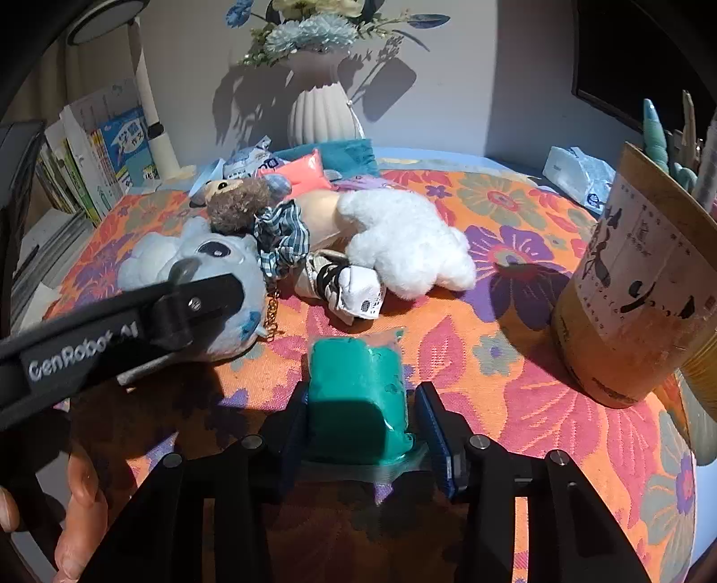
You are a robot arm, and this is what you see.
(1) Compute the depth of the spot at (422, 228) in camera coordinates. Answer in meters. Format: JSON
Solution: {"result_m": 0.149}
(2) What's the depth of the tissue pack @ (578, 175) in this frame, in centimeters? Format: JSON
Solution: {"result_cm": 22.6}
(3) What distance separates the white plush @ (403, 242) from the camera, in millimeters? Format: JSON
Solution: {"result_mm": 144}
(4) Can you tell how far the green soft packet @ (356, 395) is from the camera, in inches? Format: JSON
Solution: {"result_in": 4.0}
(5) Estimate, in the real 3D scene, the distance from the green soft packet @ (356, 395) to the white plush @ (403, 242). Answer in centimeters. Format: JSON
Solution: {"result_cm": 8.5}
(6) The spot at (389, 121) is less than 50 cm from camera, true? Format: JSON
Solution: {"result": true}
